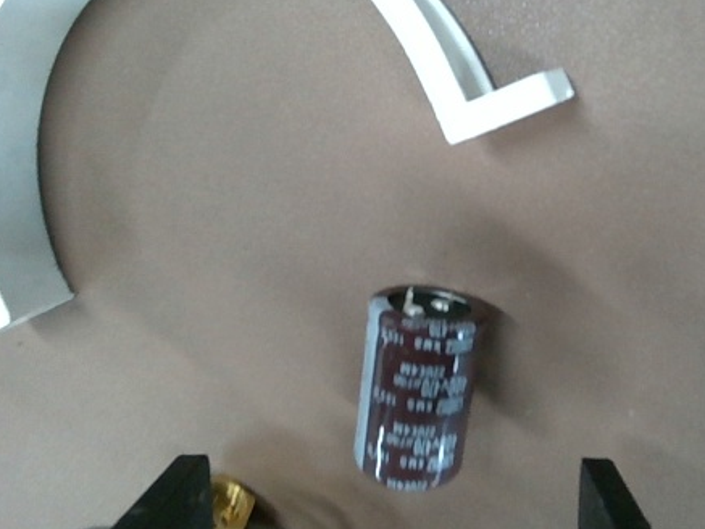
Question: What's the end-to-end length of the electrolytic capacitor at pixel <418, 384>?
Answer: 5.3 cm.

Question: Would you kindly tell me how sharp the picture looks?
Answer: Slightly soft and grainy

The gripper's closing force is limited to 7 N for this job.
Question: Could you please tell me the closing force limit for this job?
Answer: 7 N

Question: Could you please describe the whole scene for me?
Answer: A dark brown cylindrical capacitor with pale printed text lies on a plain brownish surface. Curved silver-white metal pieces are partly visible at the left and top. A shiny gold-coloured item peeks out at the bottom beside one of the two black gripper fingers.

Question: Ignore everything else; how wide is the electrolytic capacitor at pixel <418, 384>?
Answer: 2.8 cm.

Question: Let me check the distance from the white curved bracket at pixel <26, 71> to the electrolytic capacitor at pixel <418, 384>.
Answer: 14.8 cm.

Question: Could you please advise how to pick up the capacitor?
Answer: Grip its sides gently, avoiding the terminals

